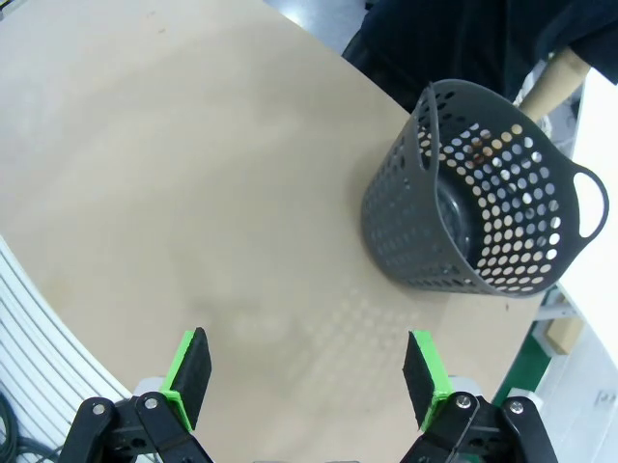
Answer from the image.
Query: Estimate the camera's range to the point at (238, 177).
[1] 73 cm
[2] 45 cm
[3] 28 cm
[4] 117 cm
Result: 2
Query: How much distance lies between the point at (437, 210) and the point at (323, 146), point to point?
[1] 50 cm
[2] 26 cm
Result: 2
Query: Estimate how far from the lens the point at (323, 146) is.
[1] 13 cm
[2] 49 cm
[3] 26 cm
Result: 2
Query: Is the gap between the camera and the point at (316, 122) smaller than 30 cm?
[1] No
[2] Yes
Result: 1
